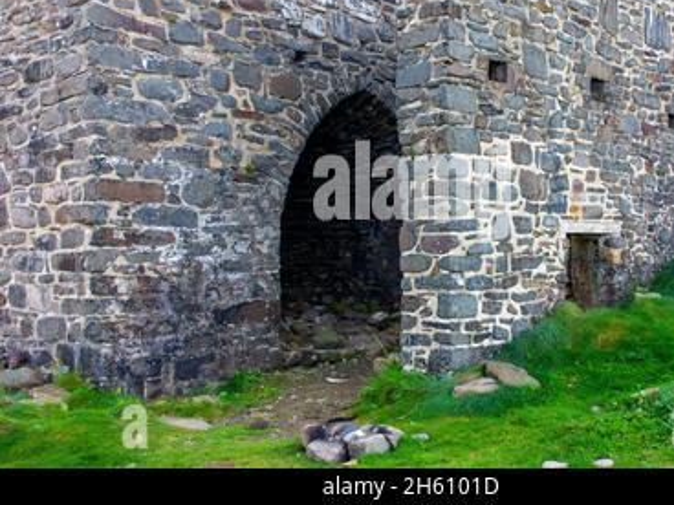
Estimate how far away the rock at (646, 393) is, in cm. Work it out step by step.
Opposite edges: (633, 394), (660, 391)
Physical size: about 19.6 cm
Size in pixels = sqrt((660 - 633)^2 + (394 - 391)^2) = 27 px
Focal length: about 830 px
Distance = focal length * physical size / size in pixels = 830 * 19.6 / 27 = 602.5 cm
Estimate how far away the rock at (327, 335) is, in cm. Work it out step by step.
Opposite edges: (311, 338), (344, 338)
Physical size: about 38.1 cm
Size in pixels = 344 - 311 = 33 px
Distance = focal length * physical size / size in pixels = 830 * 38.1 / 33 = 958.3 cm
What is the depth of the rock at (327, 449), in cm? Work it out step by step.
Opposite edges: (305, 451), (347, 451)
Physical size: about 27.8 cm
Size in pixels = 347 - 305 = 42 px
Distance = focal length * physical size / size in pixels = 830 * 27.8 / 42 = 549.4 cm
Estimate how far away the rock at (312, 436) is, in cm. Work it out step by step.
Opposite edges: (301, 442), (326, 431)
Physical size: about 19.0 cm
Size in pixels = sqrt((326 - 301)^2 + (442 - 431)^2) = 27 px
Distance = focal length * physical size / size in pixels = 830 * 19.0 / 27 = 584.1 cm
